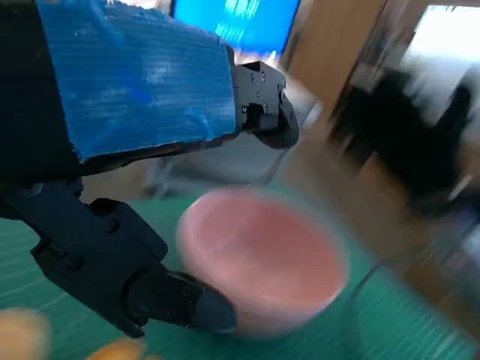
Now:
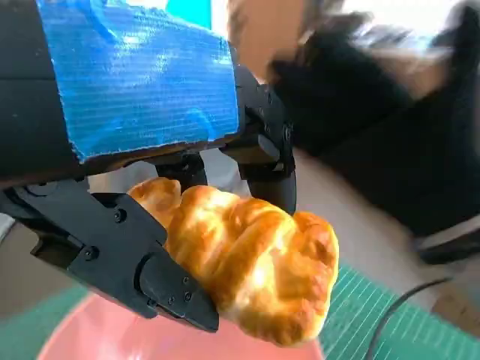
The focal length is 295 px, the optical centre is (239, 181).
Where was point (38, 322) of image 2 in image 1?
[148, 207]
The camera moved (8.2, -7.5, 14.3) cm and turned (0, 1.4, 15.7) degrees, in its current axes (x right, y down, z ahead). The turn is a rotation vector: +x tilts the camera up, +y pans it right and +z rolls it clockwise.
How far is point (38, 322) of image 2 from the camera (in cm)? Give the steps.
In image 1: (148, 207)
Lens distortion: small
With the camera's turn undone = (148, 207) rotated by (0, -1.4, -15.7) degrees = (151, 232)
Parallax in x = 151 - 38 = 113 px
Pixels from centre = 151 - 239 = -88 px
Depth = (focal length * move right - pixels from centre * move ahead) / parallax = (295 * 8.2 - (-88) * 14.3) / 113 = (2419 - (-1258.4)) / 113 = 3677.4 / 113 = 32.5 cm
